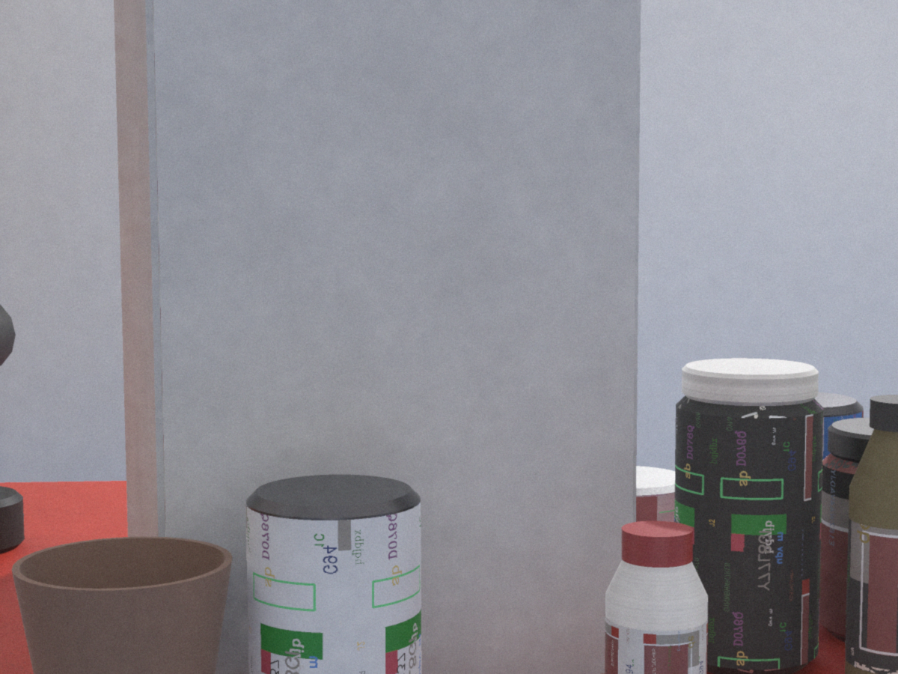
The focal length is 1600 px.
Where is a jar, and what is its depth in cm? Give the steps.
Position in the image: (753, 508)
Endpoints: (674, 515), (821, 517)
Span in the image = √((821 − 674)² + (517 − 515)²) = 147 px
Actual span ≈ 7.0 cm
Distance = focal length × actual span / span in the image = 1600 × 7.0 / 147 = 76.2 cm
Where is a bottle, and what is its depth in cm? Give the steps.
Position in the image: (656, 603)
Endpoints: (605, 597), (707, 597)
Span in the image = 707 − 605 = 102 px
Actual span ≈ 4.2 cm
Distance = focal length × actual span / span in the image = 1600 × 4.2 / 102 = 65.9 cm
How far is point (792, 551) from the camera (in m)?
0.762
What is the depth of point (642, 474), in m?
1.093
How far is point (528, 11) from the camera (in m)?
0.735
